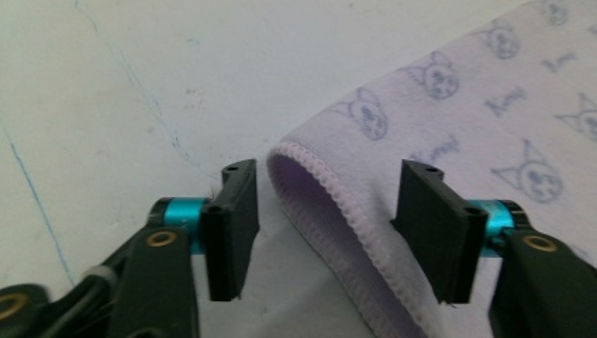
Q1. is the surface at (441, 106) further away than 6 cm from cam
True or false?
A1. true

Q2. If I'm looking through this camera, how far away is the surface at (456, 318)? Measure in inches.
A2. about 3.4 in

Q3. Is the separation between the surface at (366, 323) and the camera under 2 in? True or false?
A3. false

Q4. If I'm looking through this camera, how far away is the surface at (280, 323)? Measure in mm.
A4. about 100 mm

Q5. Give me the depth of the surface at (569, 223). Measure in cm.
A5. about 11.0 cm

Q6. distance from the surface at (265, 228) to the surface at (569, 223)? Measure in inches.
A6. about 4.4 in

